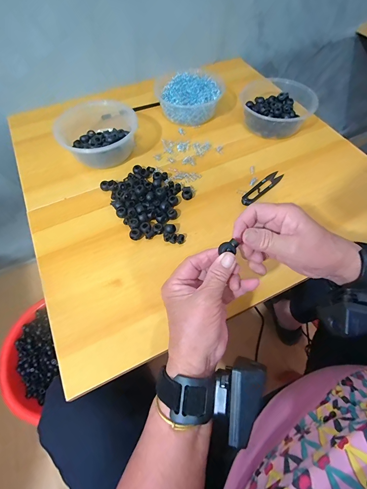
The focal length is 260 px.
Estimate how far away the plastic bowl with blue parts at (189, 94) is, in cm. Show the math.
Endpoints: (155, 92), (224, 92)
True span ≈ 14.3 cm
Apparent span = 224 − 155 = 69 px
Depth = focal length × true span / apparent span = 260 × 14.3 / 69 = 53.9 cm
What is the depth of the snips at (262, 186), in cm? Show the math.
Endpoints: (243, 205), (283, 174)
True span ≈ 8.5 cm
Apparent span = √((283 − 243)² + (205 − 174)²) = 51 px
Depth = focal length × true span / apparent span = 260 × 8.5 / 51 = 43.3 cm
